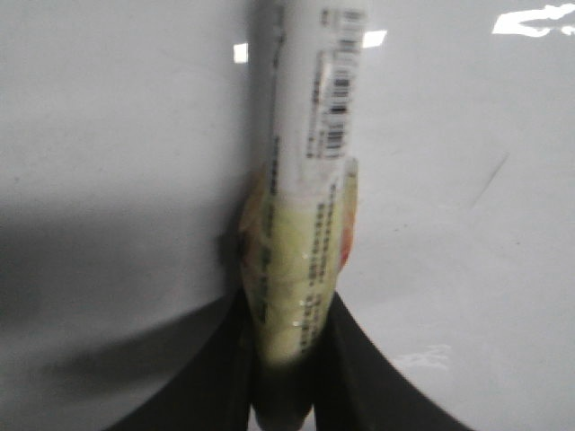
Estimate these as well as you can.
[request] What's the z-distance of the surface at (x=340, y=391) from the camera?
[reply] It's about 7.5 centimetres away.
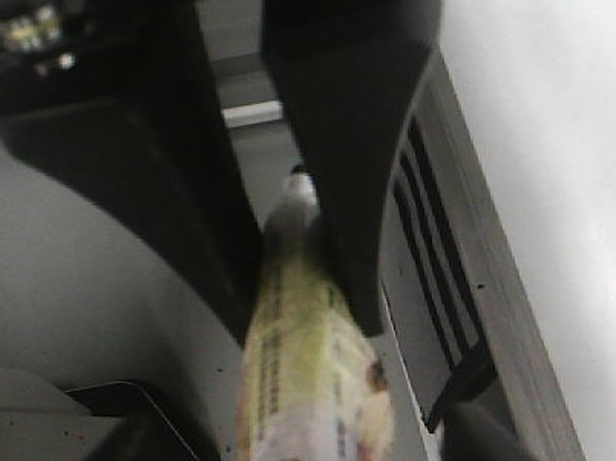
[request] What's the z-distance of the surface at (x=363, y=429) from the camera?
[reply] It's about 10.9 centimetres away.
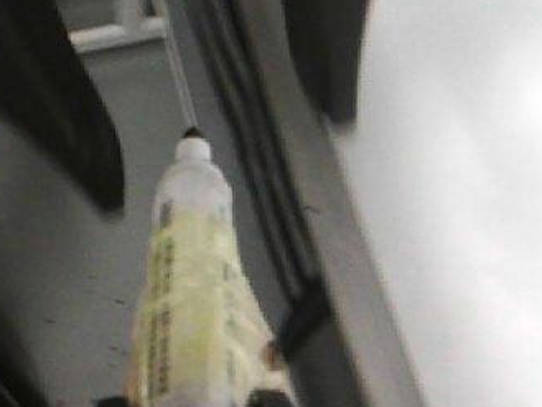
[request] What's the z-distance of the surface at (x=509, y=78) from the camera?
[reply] It's about 25.8 centimetres away.
